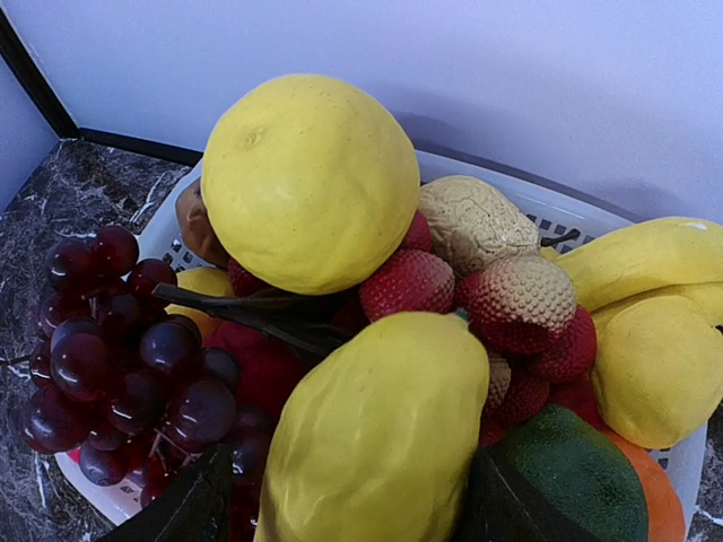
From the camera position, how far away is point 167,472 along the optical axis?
0.13 meters

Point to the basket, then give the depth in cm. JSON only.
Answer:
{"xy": [547, 201], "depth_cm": 21.4}

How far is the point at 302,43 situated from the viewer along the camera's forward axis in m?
0.24

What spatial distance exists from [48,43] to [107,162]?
0.651 feet

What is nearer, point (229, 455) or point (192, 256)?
point (229, 455)

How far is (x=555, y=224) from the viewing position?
218 millimetres

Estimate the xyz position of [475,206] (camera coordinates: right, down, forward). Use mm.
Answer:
(62, -33, 186)

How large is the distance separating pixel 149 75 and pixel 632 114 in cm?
43.2

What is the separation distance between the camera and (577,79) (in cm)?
18.1

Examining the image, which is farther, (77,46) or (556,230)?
(77,46)

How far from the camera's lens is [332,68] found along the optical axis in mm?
255

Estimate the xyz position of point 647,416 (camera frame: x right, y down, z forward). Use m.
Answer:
(0.122, 0.059, 0.119)

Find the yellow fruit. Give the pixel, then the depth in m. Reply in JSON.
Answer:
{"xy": [373, 440], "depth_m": 0.081}

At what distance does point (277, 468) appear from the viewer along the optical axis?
0.09 metres

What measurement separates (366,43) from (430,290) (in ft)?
0.60

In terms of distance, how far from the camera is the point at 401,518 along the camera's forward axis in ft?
0.24

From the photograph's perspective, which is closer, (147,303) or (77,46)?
(147,303)

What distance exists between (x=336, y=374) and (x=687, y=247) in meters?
0.18

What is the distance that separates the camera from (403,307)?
136mm
